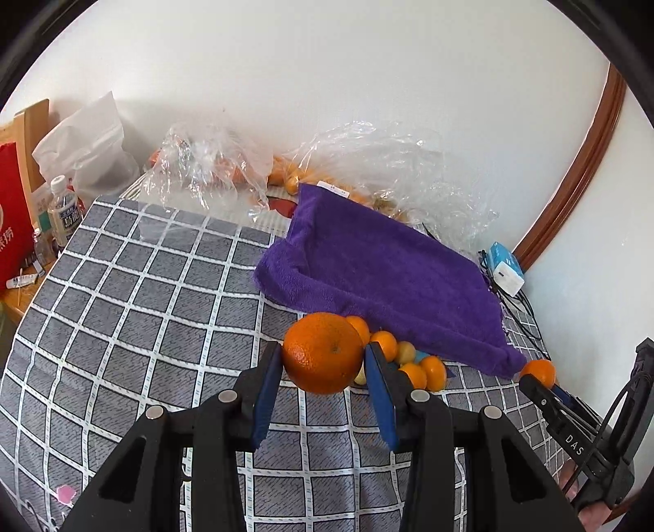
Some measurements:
- width of the big orange in scene: 4 cm.
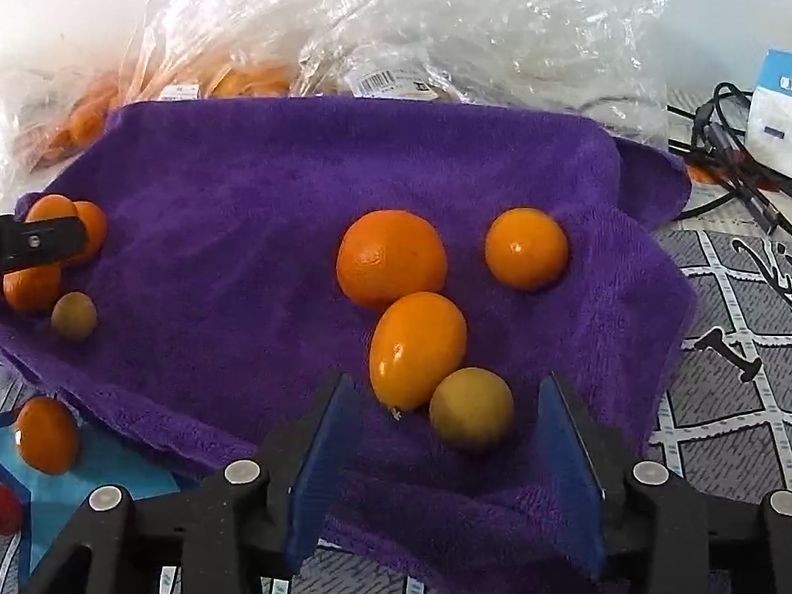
- width of the small yellow-green fruit @ (472, 406) in scene: 3 cm.
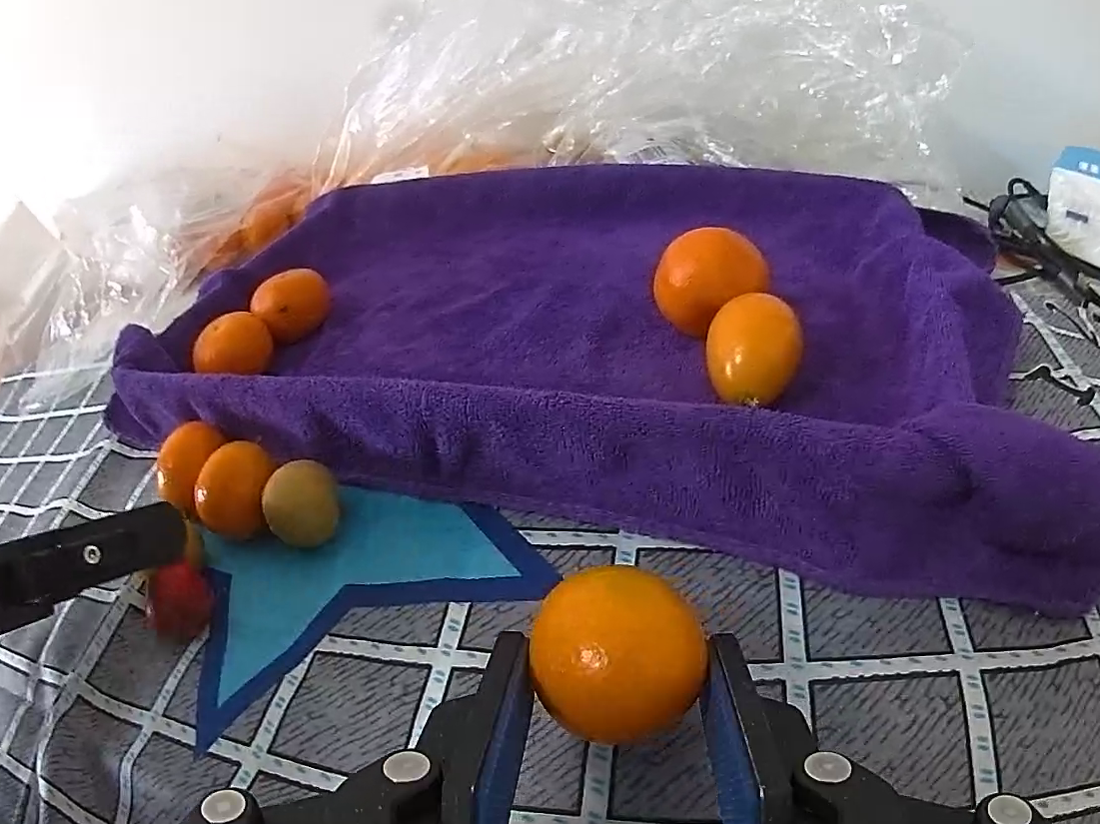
- width of the orange in scene: 3 cm.
